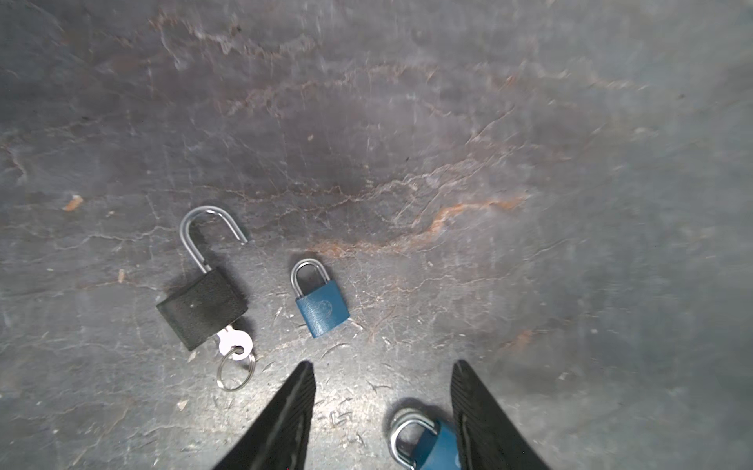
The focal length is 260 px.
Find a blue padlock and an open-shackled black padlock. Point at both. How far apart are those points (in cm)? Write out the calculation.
Blue padlock: pixel (322, 307), depth ≈ 15.5 cm
Open-shackled black padlock: pixel (202, 309), depth ≈ 13.6 cm
Difference in the image plane ≈ 5.8 cm
Depth difference = 15.5 − 13.6 = 1.9 cm
Distance = √(difference in the image plane² + depth difference²) = √(5.8² + 1.9²) = 6.1 cm
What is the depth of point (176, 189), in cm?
14.3
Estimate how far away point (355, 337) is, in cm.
17.1
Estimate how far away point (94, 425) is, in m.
0.134
